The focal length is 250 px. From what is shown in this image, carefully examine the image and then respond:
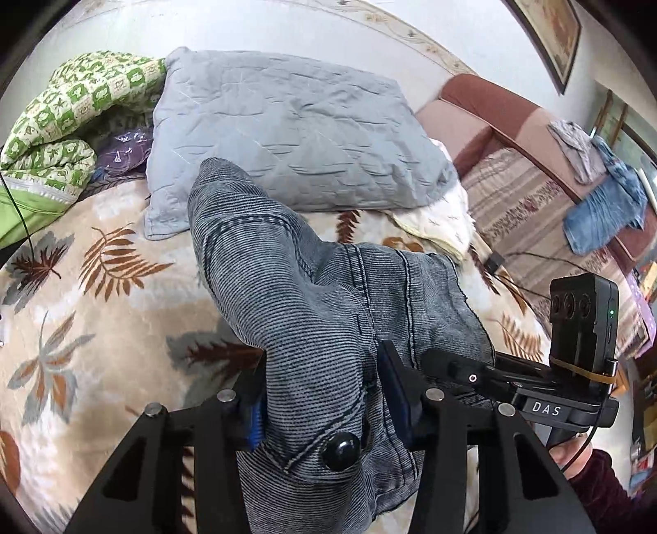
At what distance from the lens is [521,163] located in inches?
22.62

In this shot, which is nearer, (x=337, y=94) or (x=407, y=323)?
(x=407, y=323)

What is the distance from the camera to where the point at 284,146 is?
1.149 ft

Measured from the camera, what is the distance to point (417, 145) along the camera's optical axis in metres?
0.458

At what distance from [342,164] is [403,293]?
0.307 metres

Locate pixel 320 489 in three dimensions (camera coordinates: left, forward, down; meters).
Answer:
(0.003, 0.080, 0.087)

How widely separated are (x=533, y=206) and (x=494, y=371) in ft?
2.294

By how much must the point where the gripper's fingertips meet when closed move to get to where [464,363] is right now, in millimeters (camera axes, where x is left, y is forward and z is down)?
(-93, 16, 20)

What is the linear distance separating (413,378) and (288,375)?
47 mm

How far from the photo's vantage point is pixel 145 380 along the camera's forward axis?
0.188 metres

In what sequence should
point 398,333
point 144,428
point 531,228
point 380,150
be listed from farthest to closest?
point 531,228
point 380,150
point 398,333
point 144,428

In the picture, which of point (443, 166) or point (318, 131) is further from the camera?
point (443, 166)

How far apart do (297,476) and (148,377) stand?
0.202 m

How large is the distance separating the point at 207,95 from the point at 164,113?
0.081 m

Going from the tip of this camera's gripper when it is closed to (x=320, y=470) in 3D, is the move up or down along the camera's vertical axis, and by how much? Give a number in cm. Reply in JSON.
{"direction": "down", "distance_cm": 4.0}

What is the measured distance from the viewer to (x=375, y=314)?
158mm

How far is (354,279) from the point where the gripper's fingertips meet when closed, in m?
0.052

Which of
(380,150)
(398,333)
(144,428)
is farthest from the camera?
(380,150)

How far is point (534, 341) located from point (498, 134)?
0.722 meters

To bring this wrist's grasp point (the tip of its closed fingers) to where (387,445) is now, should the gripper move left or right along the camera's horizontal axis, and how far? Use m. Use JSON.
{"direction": "right", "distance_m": 0.035}

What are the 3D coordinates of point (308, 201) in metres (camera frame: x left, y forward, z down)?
(0.032, 0.428, -0.142)

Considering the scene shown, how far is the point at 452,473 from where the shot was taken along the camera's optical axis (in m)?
0.044

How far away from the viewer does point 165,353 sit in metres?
0.217

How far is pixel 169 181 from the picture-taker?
296 millimetres

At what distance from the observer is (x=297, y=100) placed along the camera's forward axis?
1.215 ft

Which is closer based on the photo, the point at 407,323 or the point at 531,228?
the point at 407,323

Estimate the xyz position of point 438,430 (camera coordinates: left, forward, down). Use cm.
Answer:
(-3.3, 6.1, 4.5)
